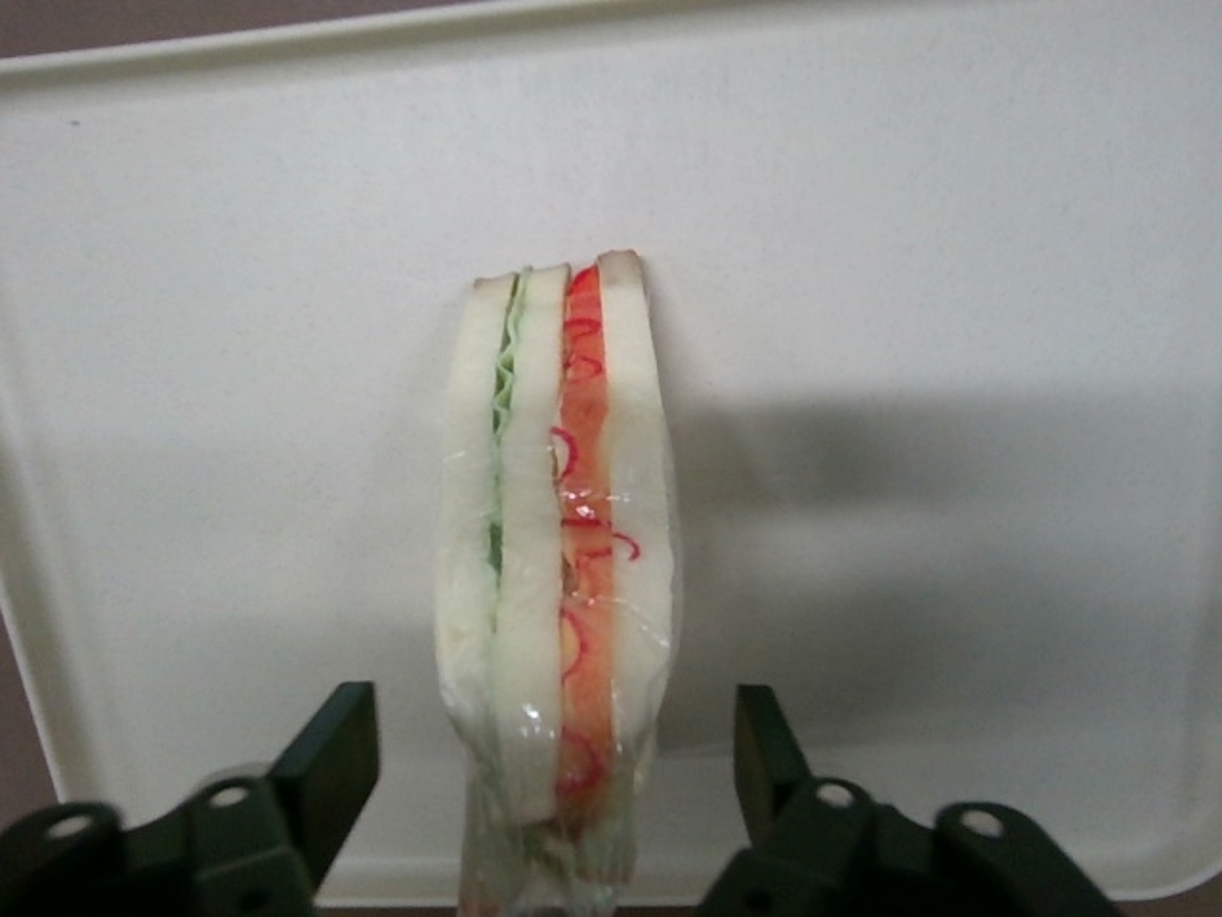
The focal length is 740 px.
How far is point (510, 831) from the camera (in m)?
0.14
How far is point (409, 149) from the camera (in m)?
0.20
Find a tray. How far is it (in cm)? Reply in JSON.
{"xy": [953, 251], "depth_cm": 19.4}
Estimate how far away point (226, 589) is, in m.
0.23
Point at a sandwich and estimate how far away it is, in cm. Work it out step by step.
Pixel: (560, 574)
Edges: (434, 583), (678, 583)
Span in pixels = 678 - 434 = 244 px
Actual span ≈ 4.8 cm
Depth = focal length × actual span / span in pixels = 740 × 4.8 / 244 = 14.6 cm
